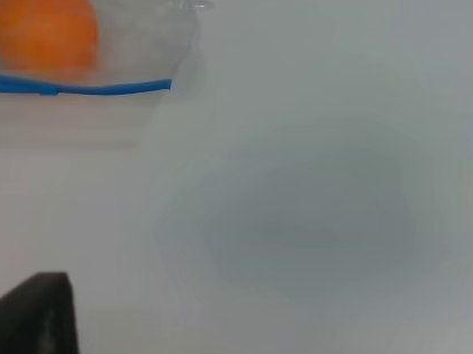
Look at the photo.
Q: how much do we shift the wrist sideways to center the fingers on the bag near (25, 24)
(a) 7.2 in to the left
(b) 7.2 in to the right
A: a
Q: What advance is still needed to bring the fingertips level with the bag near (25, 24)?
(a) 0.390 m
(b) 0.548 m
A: a
